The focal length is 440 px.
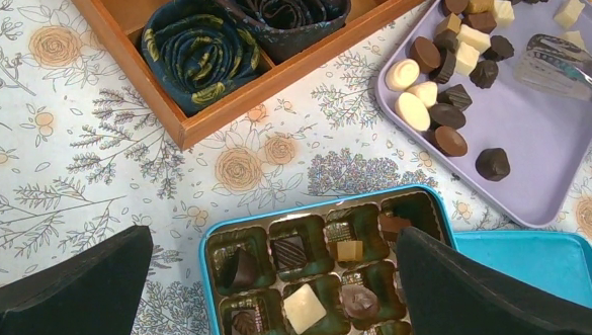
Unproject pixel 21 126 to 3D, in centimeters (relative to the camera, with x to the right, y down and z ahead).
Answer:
(-21.0, -3.2, 32.4)

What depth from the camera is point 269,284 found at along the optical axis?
0.971ft

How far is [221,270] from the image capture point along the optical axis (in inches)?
11.91

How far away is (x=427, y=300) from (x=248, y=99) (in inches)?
10.14

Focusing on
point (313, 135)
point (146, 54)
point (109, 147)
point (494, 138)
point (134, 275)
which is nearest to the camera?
point (134, 275)

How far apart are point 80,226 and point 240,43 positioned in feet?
0.605

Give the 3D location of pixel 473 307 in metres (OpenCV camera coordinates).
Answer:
(0.037, 0.030, 0.092)

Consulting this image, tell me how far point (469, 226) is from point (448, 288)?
0.328m

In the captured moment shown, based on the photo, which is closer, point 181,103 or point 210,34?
point 181,103

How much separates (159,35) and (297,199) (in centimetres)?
16.8

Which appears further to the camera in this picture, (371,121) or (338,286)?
(371,121)

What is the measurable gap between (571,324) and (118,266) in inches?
4.07

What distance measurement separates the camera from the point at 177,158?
35.1cm

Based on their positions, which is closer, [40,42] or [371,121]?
[40,42]

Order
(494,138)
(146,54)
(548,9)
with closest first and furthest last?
(146,54), (494,138), (548,9)

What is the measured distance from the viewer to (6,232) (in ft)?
0.984

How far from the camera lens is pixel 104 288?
10.7 cm

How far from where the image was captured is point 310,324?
31.3 cm

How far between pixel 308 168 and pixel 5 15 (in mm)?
279

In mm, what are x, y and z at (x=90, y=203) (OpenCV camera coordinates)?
(-155, 28, 321)

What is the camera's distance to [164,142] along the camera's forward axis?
1.152 feet

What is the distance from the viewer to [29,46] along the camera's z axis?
0.344 meters

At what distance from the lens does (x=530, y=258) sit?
412mm
